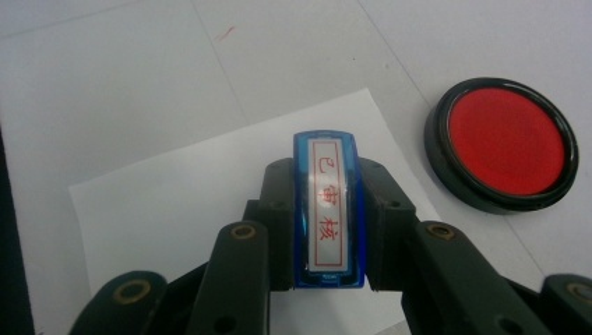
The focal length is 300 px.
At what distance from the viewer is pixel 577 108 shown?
0.166 m

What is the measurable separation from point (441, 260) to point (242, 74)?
0.133 meters

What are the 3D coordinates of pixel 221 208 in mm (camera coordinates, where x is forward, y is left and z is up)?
(136, 33, -19)

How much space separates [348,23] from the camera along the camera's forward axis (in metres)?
0.176

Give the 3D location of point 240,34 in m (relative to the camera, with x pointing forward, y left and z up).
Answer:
(0.169, 0.030, 0.074)

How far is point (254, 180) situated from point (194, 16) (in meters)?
0.104

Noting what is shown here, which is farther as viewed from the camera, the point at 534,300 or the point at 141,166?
the point at 141,166

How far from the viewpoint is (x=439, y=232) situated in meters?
0.071

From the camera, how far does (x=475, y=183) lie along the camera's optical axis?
133 millimetres

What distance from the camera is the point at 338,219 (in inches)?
3.38

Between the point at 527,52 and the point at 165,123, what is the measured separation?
207mm

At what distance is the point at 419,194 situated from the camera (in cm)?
14.4

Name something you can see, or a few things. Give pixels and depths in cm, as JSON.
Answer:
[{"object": "blue stamp", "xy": [328, 231], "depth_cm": 8.5}]

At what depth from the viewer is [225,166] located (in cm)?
14.3

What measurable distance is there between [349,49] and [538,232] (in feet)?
0.429

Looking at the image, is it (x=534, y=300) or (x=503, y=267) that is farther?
(x=503, y=267)

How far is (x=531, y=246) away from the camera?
138mm
